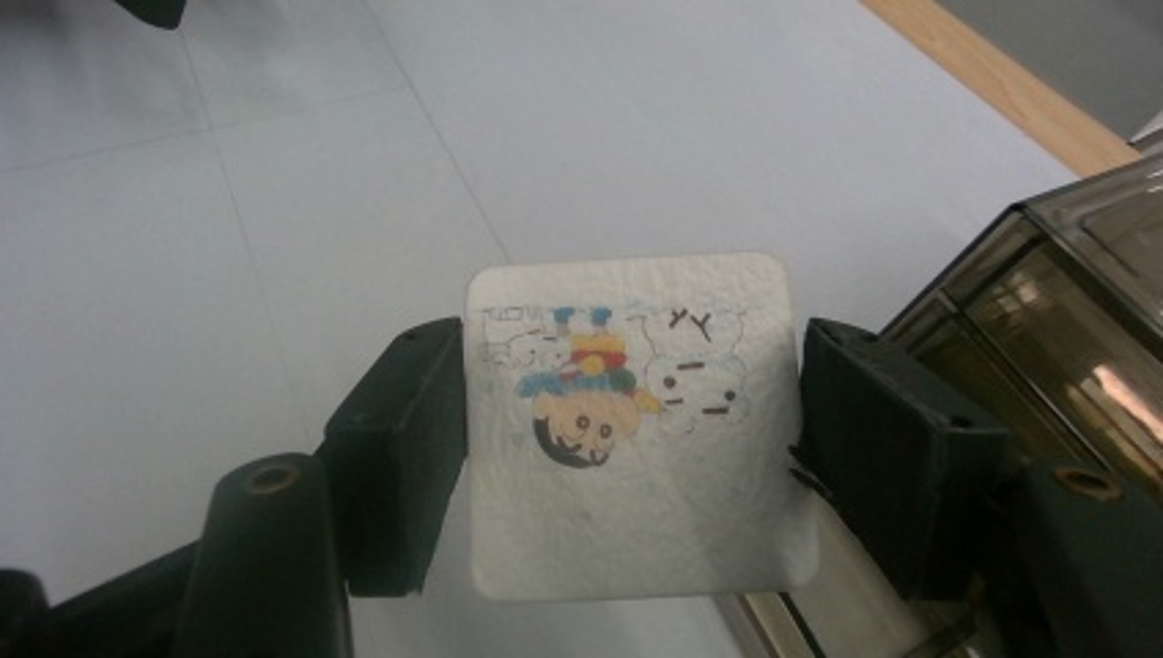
[request] What's the actual width across the card?
A) 4.8 cm
B) 2.6 cm
C) 8.9 cm
D) 16.4 cm
[reply] A)
[request] Give me the range from the camera to the card.
A) 15.2 cm
B) 26.2 cm
C) 8.8 cm
[reply] C)
